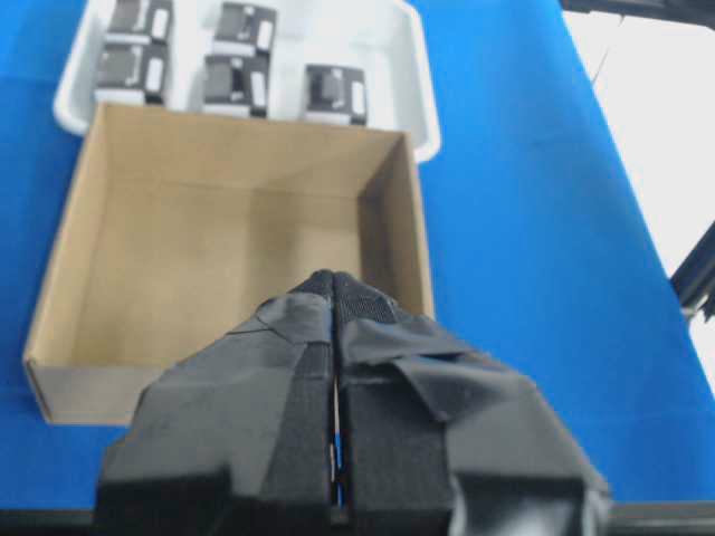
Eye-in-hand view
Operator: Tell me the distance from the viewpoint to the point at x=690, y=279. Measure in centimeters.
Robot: approximately 49.2 cm
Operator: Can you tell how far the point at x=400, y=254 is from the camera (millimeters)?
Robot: approximately 458 mm
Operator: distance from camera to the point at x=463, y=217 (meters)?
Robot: approximately 0.527 m
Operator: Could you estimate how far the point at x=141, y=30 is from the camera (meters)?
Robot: approximately 0.539 m
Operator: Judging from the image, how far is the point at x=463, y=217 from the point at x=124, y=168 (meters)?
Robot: approximately 0.244 m
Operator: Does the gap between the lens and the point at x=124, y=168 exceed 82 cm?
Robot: no
